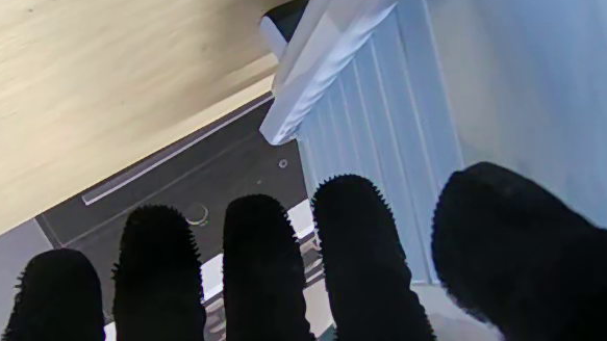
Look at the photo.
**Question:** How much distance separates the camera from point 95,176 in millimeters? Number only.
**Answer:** 448

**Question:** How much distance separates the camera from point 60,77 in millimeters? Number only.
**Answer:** 261

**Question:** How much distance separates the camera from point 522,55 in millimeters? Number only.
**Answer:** 150

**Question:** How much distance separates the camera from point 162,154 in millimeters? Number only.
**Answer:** 519

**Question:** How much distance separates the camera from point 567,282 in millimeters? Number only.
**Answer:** 71

